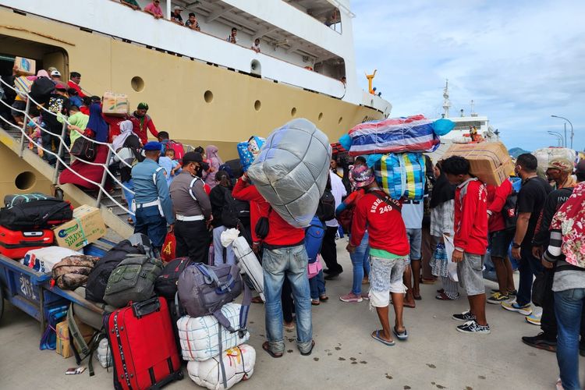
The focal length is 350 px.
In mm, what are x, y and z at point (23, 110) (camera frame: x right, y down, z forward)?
(-4900, -1543, 6344)

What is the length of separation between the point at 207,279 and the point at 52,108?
15.3 feet

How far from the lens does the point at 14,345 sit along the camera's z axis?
3.05 m

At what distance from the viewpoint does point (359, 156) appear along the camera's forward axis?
135 inches

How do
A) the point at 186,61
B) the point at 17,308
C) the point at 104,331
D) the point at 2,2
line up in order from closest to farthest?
the point at 104,331, the point at 17,308, the point at 2,2, the point at 186,61

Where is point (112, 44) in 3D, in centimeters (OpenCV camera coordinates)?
(-345, -288, 667)

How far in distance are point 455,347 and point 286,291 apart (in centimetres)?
157

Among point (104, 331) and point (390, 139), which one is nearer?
point (104, 331)

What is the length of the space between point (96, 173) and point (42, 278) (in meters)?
2.47

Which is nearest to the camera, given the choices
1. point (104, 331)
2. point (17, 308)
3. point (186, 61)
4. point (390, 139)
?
point (104, 331)

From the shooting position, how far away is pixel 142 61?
7133 millimetres

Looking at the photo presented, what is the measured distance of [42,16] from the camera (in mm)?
6031

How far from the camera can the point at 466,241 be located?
3111mm

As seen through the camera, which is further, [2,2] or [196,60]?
[196,60]

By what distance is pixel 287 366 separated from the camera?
271cm

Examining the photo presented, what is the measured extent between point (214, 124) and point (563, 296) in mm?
7758

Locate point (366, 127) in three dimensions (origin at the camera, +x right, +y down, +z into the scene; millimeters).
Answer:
(704, -644, 3320)

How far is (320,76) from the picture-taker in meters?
12.3

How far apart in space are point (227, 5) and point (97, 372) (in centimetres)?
955

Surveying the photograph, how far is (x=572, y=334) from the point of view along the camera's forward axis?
226 cm

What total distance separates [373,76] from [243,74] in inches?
309

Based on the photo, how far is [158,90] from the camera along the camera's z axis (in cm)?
743
